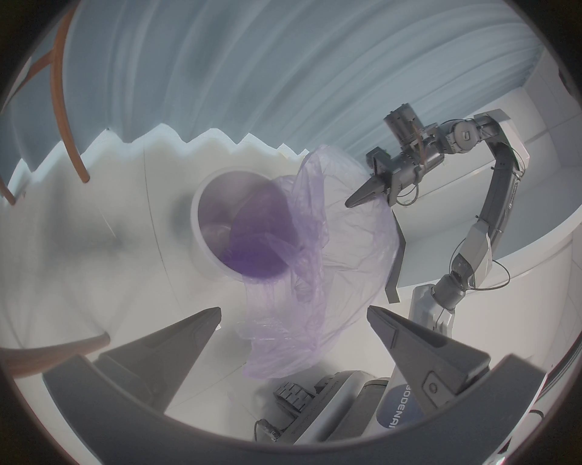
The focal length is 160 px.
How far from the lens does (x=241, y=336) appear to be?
0.367m

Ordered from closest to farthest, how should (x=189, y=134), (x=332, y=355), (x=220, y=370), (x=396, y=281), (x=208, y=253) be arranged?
(x=208, y=253)
(x=220, y=370)
(x=189, y=134)
(x=332, y=355)
(x=396, y=281)

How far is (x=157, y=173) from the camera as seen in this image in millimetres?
350

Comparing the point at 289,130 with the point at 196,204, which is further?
the point at 289,130

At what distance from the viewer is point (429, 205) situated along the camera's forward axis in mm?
1508

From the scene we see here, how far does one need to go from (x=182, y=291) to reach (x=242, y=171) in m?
0.311

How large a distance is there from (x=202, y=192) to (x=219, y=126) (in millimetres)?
454

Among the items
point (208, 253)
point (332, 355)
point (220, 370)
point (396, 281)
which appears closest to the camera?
point (208, 253)

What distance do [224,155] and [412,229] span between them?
221.0 centimetres

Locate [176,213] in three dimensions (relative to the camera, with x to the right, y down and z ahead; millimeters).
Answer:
(-308, -54, 364)

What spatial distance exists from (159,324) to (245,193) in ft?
1.190

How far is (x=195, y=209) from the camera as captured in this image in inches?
8.12

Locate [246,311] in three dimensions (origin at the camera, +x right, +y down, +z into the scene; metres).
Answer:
(-0.122, 0.221, 0.403)

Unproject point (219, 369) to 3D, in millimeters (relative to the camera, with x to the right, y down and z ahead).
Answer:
(-180, 343, 294)

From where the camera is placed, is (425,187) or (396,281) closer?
(396,281)

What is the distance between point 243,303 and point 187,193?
35.4 cm

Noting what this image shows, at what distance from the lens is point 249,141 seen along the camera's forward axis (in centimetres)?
63.5

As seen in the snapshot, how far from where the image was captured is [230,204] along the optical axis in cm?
36.6

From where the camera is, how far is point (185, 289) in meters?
0.324

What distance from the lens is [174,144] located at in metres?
0.403

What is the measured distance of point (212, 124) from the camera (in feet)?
1.589

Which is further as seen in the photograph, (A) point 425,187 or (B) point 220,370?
(A) point 425,187

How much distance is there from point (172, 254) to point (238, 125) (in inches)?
19.13
